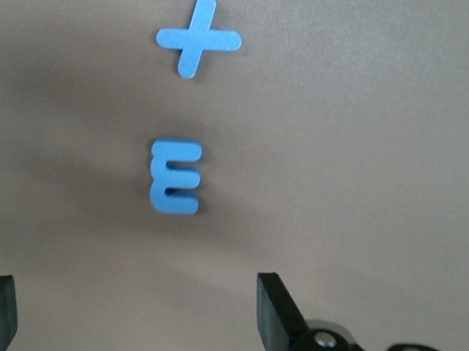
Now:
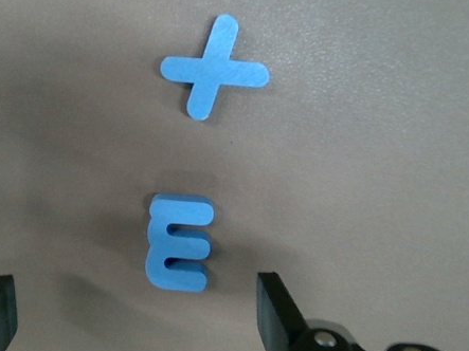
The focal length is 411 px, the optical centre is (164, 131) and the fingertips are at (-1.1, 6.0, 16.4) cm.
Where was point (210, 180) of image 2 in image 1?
[198, 126]
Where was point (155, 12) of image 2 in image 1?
out of view
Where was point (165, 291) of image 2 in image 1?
[166, 215]
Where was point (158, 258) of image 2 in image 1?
[160, 189]
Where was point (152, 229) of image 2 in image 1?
[154, 166]
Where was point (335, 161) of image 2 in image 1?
[297, 108]
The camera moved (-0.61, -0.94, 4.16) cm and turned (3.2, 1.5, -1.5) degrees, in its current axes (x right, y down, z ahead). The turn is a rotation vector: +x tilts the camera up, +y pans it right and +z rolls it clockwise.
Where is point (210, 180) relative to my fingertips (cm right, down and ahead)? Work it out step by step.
In image 1: (198, 126)
Lens distortion: small
Without the rotation = (198, 126) rotated by (-3.2, -1.5, 1.5) degrees = (187, 150)
Parallax in y = 150 - 180 = -30 px
Pixels from centre = 150 - 131 = 19 px
Depth = (focal length × move down - pixels from centre × move ahead) / parallax = (411 × (-0.94) - 19 × 4.16) / (-30) = (-386.34 - 79.04) / (-30) = -465.38 / (-30) = 15.5 cm
Right of the camera = (x - centre x) × depth / focal length = (210 - 164) × 15.5 / 411 = 1.7 cm
Down from the camera = (y - centre y) × depth / focal length = (180 - 131) × 15.5 / 411 = 1.8 cm
Offset = (right, down, depth) - fingertips = (1.7, 1.8, 15.5) - (-1.1, 6.0, 16.4) = (2.8, -4.2, -0.9) cm
Between the fingers? no
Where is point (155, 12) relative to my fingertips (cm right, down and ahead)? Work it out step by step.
In image 1: out of view, so can't triangulate
Depth by eye ≈ 14.6 cm
Right of the camera = (x - centre x) × depth / focal length = (155 - 164) × 14.6 / 411 = -0.3 cm
Down from the camera = (y - centre y) × depth / focal length = (12 - 131) × 14.6 / 411 = -4.2 cm
Offset = (right, down, depth) - fingertips = (-0.3, -4.2, 14.6) - (-1.1, 6.0, 16.4) = (0.8, -10.2, -1.8) cm
Between the fingers? no
